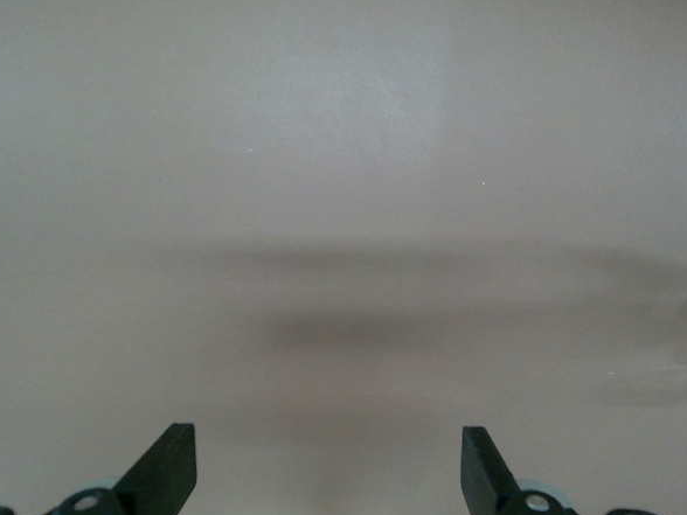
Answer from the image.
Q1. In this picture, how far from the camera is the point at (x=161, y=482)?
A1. About 12.6 cm.

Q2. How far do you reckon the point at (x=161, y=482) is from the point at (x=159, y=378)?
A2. About 50.3 cm.

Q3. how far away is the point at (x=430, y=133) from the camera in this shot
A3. About 52.2 cm.

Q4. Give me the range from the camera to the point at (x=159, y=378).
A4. About 58.5 cm.

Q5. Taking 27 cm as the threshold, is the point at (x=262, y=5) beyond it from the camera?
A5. Yep.

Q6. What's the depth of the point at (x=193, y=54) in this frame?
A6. About 50.8 cm.

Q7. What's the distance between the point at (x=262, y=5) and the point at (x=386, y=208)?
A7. About 26.1 cm.

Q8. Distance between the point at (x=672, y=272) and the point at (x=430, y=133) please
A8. About 35.5 cm.

